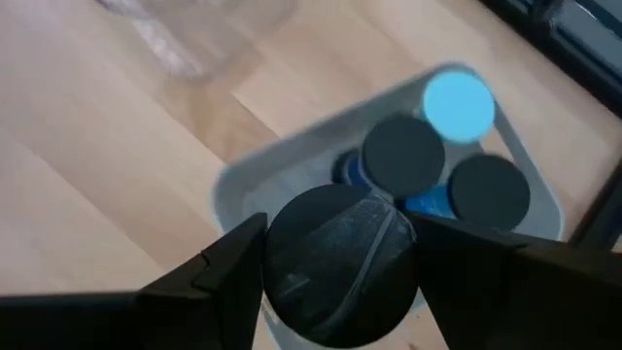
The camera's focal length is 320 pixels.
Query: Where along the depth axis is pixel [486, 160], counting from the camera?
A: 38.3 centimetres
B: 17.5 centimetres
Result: B
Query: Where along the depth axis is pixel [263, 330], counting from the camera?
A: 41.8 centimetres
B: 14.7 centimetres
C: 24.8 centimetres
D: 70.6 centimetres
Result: C
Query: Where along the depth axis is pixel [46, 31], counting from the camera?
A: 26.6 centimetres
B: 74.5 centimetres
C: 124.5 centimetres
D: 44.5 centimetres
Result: A
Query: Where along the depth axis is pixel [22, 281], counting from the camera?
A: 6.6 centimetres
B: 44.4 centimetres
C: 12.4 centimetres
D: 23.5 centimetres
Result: D
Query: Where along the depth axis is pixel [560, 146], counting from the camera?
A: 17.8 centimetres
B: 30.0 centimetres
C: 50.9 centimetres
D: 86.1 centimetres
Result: B
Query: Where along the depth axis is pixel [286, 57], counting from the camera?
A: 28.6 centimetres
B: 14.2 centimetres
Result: A
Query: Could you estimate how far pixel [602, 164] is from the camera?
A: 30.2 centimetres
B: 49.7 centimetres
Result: A
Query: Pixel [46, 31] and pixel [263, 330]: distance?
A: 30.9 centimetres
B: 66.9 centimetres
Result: A
